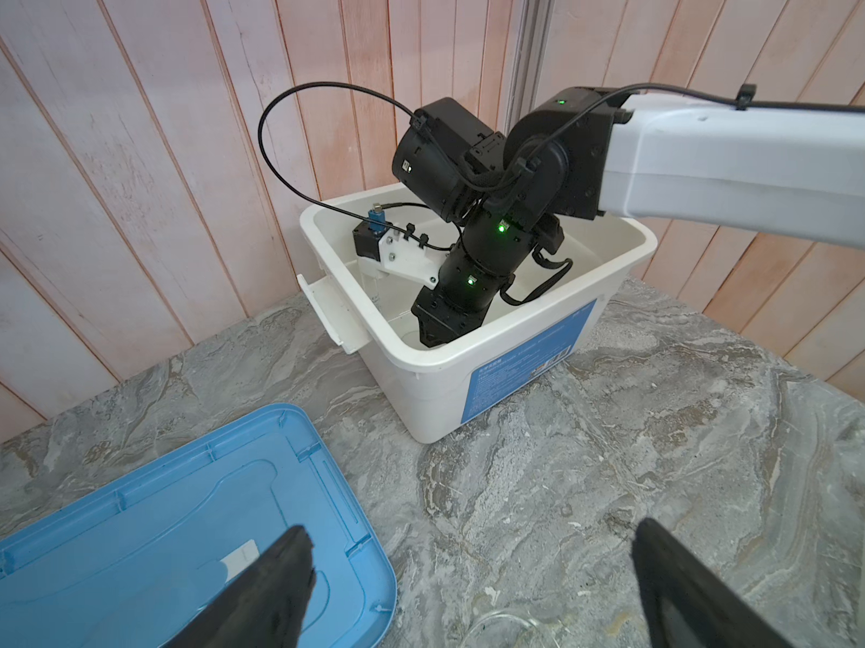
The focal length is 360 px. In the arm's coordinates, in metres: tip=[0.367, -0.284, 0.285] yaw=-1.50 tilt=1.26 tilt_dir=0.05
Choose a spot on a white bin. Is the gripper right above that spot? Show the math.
White bin: at (444, 383)
Spot straight below the gripper: below the image
Offset right in the image ≈ -0.011 m
Offset up in the image ≈ 0.160 m
Image right, in the arm's axes = (cos(yaw), sin(yaw)) = (cos(-1.50), sin(-1.50)) = (0.071, -0.997)
Image up, in the arm's axes = (-sin(yaw), cos(yaw)) = (0.997, 0.071)
Move = offset right × image right + offset up × image up = -0.011 × (0.071, -0.997) + 0.160 × (0.997, 0.071) = (0.159, 0.022) m
Target = tip + move = (0.367, -0.284) + (0.159, 0.022) = (0.526, -0.262) m
Distance to move = √(0.159² + 0.022²) = 0.161 m
Lined up (within 0.02 m)? 0.161 ≥ 0.02, so no
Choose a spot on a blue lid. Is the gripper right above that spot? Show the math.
Blue lid: at (116, 568)
Spot straight below the gripper: below the image
Offset right in the image ≈ -0.277 m
Offset up in the image ≈ 0.058 m
Image right, in the arm's axes = (cos(yaw), sin(yaw)) = (cos(-1.50), sin(-1.50)) = (0.071, -0.997)
Image up, in the arm's axes = (-sin(yaw), cos(yaw)) = (0.997, 0.071)
Move = offset right × image right + offset up × image up = -0.277 × (0.071, -0.997) + 0.058 × (0.997, 0.071) = (0.038, 0.280) m
Target = tip + move = (0.367, -0.284) + (0.038, 0.280) = (0.405, -0.004) m
Distance to move = √(0.038² + 0.280²) = 0.283 m
Lined up (within 0.02 m)? 0.283 ≥ 0.02, so no
